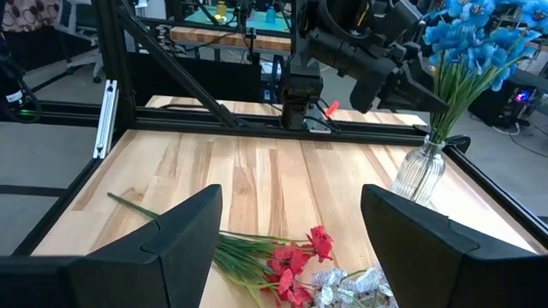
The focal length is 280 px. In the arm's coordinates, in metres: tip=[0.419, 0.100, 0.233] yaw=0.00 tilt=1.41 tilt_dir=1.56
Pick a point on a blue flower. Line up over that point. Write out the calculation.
Blue flower: at (478, 16)
Where the gripper would land: below the image
Gap right in the image ~ 0.199 m
Gap up in the image ~ 0.237 m
Image right, in the arm's axes = (cos(yaw), sin(yaw)) = (cos(0.00), sin(0.00)) = (1.000, 0.000)
Image up, in the arm's axes = (-sin(yaw), cos(yaw)) = (0.000, 1.000)
Move = gap right * image right + gap up * image up = 0.199 * (1.000, 0.000) + 0.237 * (0.000, 1.000) = (0.199, 0.237) m
Goal = tip + move = (0.419, 0.100) + (0.199, 0.237) = (0.618, 0.337) m
Distance to move = sqrt(0.199**2 + 0.237**2) = 0.309 m
Already lined up (within 0.02 m)? 0.309 >= 0.02, so no
